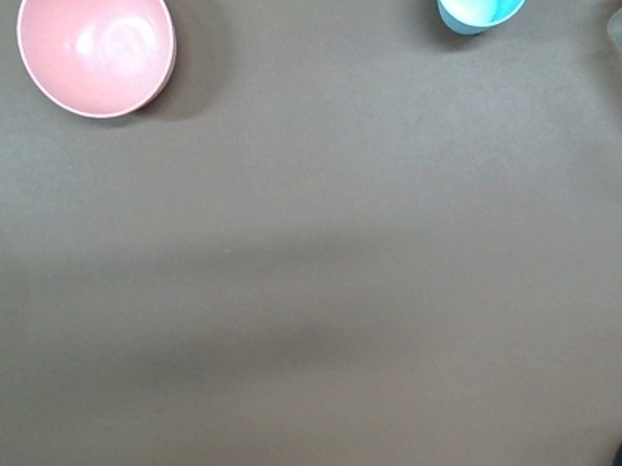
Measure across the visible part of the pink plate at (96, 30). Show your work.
Real span ≈ 13.1 cm
Opposite edges: (18, 35), (174, 35)
Apparent span = 174 - 18 = 156 px
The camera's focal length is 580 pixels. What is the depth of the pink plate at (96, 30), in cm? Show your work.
Depth = focal length · real span / apparent span = 580 · 13.1 / 156 = 48.7 cm
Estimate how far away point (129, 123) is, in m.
0.561
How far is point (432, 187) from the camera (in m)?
0.565
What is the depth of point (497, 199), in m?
0.566
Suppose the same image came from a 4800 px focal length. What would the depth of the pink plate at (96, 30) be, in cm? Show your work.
Depth = focal length · real span / apparent span = 4800 · 13.1 / 156 = 403.1 cm
